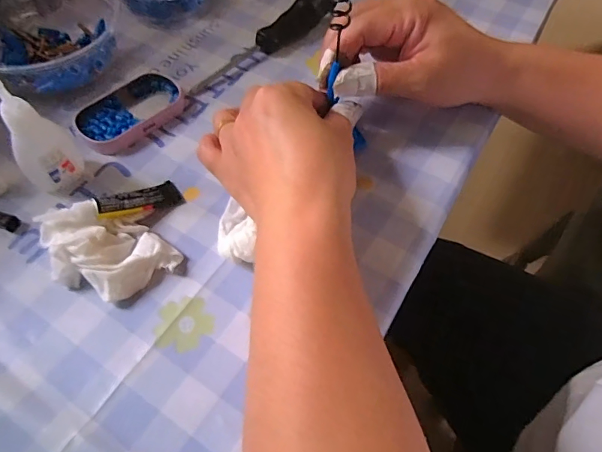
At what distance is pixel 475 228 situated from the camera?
1.164 m

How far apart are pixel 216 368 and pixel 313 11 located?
0.306 m

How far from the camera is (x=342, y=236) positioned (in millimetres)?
211

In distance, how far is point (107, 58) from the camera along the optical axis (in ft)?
1.167

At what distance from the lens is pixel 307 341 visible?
0.183m

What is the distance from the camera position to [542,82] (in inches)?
11.67

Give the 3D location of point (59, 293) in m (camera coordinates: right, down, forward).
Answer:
(-0.142, 0.040, 0.259)

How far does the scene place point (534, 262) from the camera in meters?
1.095

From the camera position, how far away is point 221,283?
0.263 meters

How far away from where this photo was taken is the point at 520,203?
1113mm

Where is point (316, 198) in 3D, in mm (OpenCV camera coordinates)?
(8, -14, 216)

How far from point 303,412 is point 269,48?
0.304 metres

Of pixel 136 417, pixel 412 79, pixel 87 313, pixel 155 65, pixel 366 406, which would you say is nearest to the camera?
pixel 366 406

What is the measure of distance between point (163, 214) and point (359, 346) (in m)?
0.163

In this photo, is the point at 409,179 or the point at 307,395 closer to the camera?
the point at 307,395

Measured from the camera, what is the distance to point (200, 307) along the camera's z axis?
254 mm

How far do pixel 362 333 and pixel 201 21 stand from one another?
33.4 cm

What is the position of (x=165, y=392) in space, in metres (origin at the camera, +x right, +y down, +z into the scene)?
(-0.070, 0.086, 0.228)

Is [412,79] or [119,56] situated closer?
[412,79]

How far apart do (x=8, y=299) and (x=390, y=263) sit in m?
0.226

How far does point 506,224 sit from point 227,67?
98.3 centimetres

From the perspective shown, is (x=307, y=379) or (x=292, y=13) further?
(x=292, y=13)

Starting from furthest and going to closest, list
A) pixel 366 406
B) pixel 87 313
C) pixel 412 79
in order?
pixel 412 79 > pixel 87 313 > pixel 366 406
